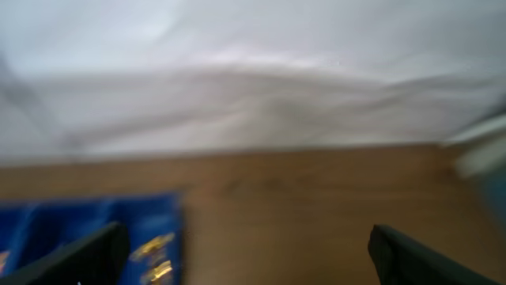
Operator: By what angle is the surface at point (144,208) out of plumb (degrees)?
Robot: 3°
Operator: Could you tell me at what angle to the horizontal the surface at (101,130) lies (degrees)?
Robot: 89°
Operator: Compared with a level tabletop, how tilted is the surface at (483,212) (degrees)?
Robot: 0°
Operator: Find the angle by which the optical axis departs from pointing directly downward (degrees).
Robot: 35°
